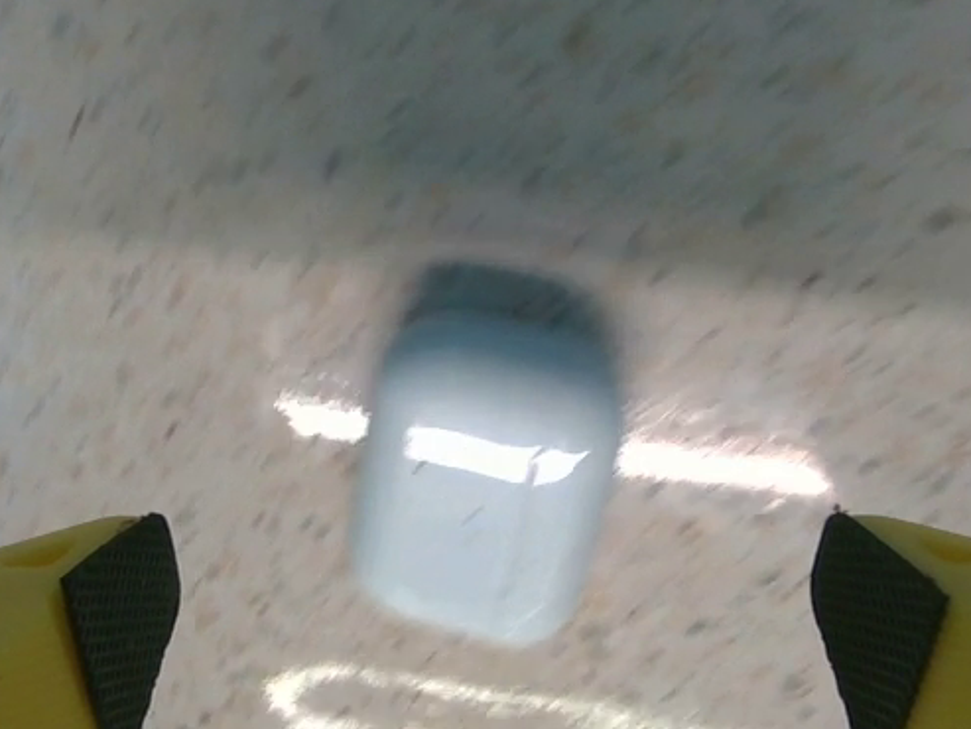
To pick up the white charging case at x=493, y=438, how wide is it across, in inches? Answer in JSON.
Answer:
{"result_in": 1.8}
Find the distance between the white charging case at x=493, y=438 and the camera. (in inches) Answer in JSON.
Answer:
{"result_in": 5.2}
